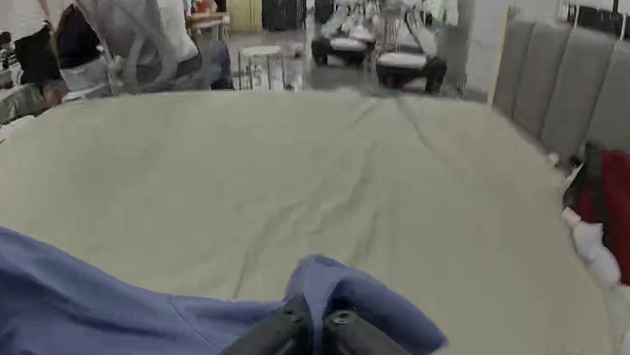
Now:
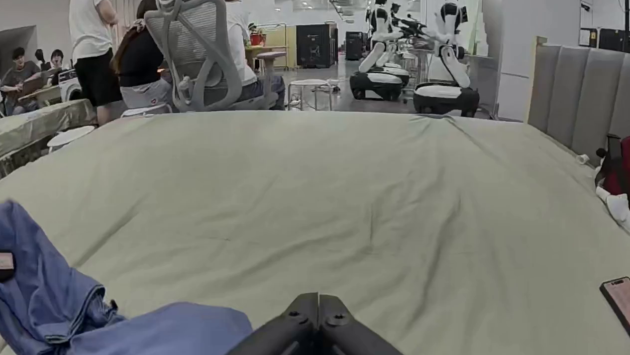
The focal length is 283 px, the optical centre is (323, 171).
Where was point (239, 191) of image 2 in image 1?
[122, 212]
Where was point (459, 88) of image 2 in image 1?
[425, 57]
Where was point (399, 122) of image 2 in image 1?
[337, 105]
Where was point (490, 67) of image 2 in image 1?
[460, 34]
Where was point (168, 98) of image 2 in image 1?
[106, 79]
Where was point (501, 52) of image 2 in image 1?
[472, 20]
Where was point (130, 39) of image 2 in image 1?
[67, 17]
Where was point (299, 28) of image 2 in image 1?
out of view
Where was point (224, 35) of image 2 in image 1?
[155, 9]
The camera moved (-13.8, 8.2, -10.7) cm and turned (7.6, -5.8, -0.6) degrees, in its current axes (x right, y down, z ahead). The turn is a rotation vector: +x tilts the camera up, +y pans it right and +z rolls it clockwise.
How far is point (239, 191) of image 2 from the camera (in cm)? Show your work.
Same point in image 1: (122, 212)
Lens distortion: too large to triangulate
Depth ≈ 52.7 cm
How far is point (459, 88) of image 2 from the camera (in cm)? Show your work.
Same point in image 1: (425, 57)
Lens distortion: too large to triangulate
Depth ≈ 268.2 cm
